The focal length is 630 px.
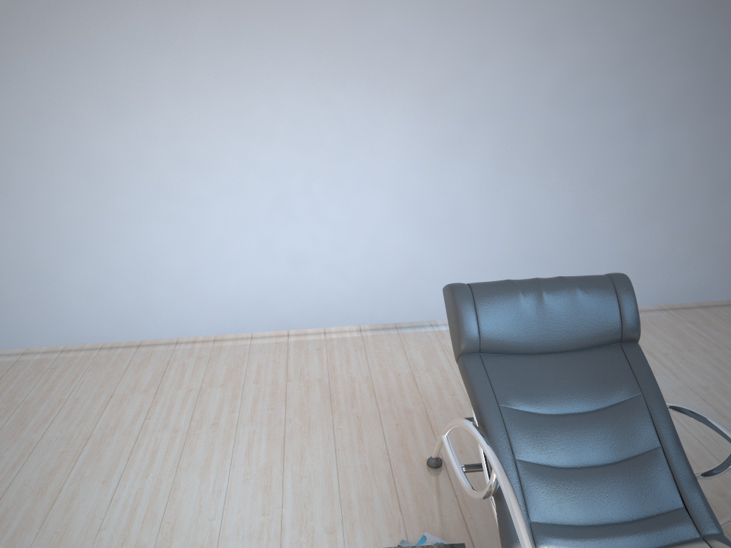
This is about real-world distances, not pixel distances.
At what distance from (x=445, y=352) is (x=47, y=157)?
2707mm

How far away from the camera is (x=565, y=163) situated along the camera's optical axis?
413 cm

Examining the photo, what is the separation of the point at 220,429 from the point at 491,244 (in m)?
2.13

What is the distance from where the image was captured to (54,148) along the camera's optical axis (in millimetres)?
3786

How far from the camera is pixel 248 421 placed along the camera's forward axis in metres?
3.35

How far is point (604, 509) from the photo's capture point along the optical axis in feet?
6.80

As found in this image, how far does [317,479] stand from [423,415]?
0.73m

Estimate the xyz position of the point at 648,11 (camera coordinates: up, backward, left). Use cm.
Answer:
(160, -387, -173)

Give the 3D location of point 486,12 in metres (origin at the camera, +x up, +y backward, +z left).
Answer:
(1.56, -3.78, -0.72)

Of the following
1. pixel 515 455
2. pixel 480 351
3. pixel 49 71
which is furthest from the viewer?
pixel 49 71

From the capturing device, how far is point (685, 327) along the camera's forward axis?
4.28m

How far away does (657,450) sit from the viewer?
217cm

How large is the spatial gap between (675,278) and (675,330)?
0.44 m

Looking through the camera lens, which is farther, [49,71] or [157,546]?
[49,71]

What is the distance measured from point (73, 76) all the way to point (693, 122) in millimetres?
3857

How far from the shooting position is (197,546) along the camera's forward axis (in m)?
2.50

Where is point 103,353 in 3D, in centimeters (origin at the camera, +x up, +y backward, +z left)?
(-52, -417, 172)

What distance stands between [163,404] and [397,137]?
2112mm

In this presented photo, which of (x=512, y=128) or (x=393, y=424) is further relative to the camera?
(x=512, y=128)

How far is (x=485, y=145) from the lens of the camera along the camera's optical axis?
4038mm

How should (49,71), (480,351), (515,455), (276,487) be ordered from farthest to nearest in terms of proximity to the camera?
1. (49,71)
2. (276,487)
3. (480,351)
4. (515,455)

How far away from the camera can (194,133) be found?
3.84 meters
